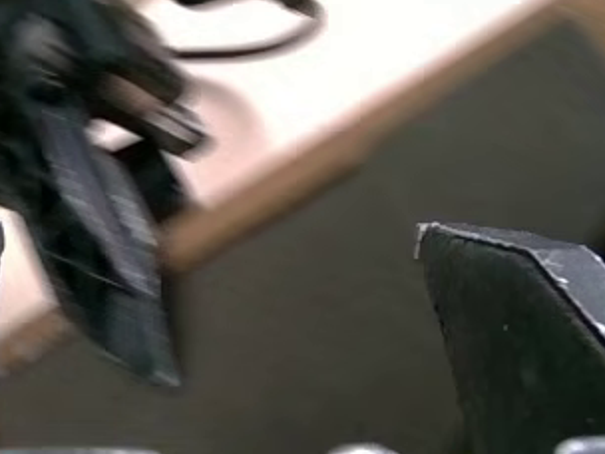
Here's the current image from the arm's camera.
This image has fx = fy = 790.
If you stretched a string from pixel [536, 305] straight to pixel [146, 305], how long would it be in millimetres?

Approx. 100 mm

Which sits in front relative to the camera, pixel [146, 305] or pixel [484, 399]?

Pixel [484, 399]

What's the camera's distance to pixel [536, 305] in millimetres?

Approx. 80 mm

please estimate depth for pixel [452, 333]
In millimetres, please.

Approx. 100 mm

